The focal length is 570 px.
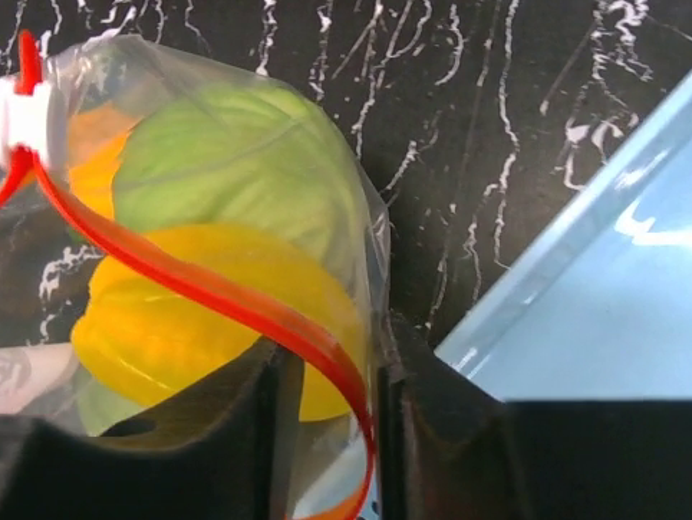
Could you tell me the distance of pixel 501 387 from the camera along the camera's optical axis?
26.2 centimetres

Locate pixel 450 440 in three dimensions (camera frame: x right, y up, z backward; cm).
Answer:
(1.2, -2.0, -6.2)

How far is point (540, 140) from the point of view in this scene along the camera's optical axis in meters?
0.26

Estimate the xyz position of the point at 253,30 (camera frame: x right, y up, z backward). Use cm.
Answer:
(-5.3, 13.1, -32.4)

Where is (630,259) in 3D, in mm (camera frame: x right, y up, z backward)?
(125, 0, -241)

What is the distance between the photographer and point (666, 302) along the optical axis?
0.772 ft

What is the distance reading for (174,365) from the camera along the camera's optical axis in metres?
0.15

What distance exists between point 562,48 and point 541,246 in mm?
127

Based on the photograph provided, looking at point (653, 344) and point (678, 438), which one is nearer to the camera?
point (678, 438)

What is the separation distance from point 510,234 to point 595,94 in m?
0.07

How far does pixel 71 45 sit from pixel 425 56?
0.806 feet

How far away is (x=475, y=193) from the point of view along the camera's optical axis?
0.892ft

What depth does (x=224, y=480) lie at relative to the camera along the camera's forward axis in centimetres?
6.3

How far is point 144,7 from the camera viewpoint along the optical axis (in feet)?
1.17

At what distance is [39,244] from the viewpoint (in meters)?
0.39

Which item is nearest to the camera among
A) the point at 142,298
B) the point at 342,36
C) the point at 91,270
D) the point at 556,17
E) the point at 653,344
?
the point at 142,298

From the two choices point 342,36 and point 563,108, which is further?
point 342,36

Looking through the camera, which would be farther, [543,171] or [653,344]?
[543,171]

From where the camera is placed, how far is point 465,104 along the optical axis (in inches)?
10.81

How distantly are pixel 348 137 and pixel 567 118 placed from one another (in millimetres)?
110

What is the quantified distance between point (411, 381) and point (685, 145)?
0.20 meters

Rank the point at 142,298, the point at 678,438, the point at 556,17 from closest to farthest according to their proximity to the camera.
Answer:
the point at 678,438 → the point at 142,298 → the point at 556,17

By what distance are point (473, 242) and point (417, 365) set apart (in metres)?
0.18
